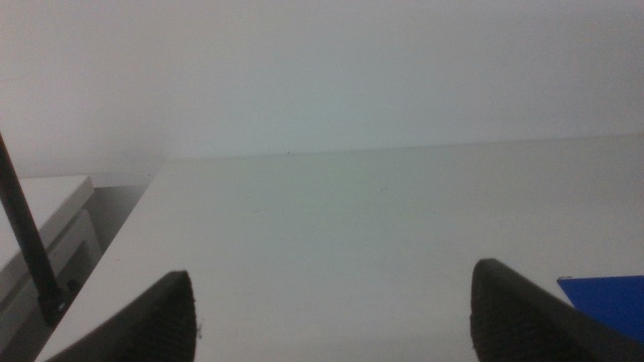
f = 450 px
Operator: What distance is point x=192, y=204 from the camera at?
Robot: Depth: 53.4 centimeters.
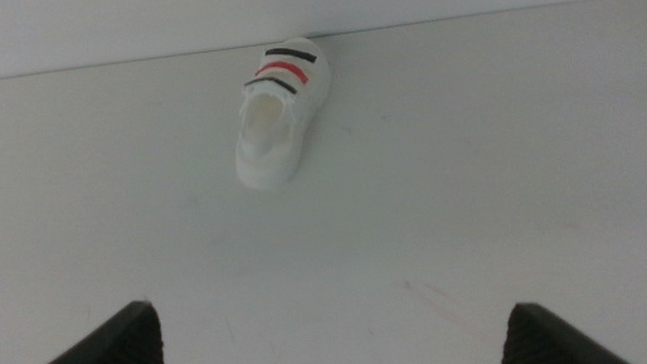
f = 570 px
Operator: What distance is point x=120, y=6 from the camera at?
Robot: Depth: 44.7 centimeters.
